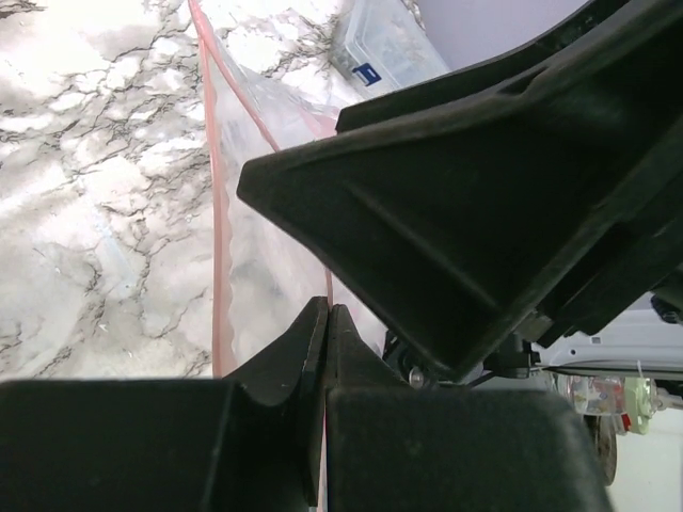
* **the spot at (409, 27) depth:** 0.54 meters.
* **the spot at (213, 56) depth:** 0.35 meters.
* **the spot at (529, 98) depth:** 0.07 meters.
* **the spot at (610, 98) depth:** 0.07 meters.
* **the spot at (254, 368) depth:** 0.09 meters.
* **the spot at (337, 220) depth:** 0.11 meters.
